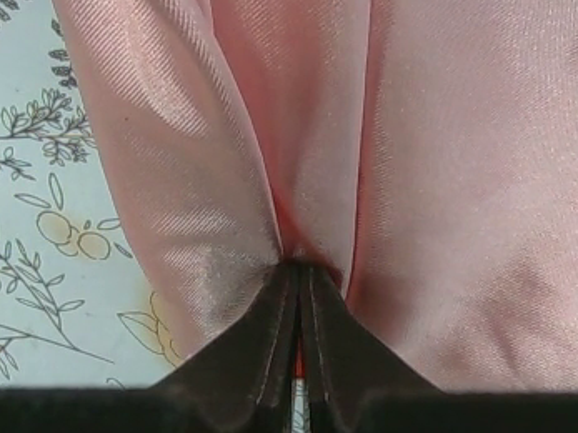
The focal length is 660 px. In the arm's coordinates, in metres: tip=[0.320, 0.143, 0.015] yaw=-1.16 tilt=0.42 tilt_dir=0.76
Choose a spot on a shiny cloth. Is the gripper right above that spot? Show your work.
Shiny cloth: at (477, 49)
Spot straight below the gripper: (299, 277)
Gap right in the image ≈ 0.033 m
Gap up in the image ≈ 0.055 m
Image right, in the arm's axes = (cos(yaw), sin(yaw)) = (cos(-1.16), sin(-1.16)) = (0.399, -0.917)
Image up, in the arm's axes = (-sin(yaw), cos(yaw)) = (0.917, 0.399)
Move = gap right · image right + gap up · image up = 0.033 · (0.399, -0.917) + 0.055 · (0.917, 0.399) = (0.064, -0.008) m
New position = tip + move = (0.320, 0.143) + (0.064, -0.008) = (0.384, 0.135) m
Length of the move = √(0.064² + (-0.008)²) = 0.064 m
Lined up (within 0.02 m)? 0.064 ≥ 0.02, so no
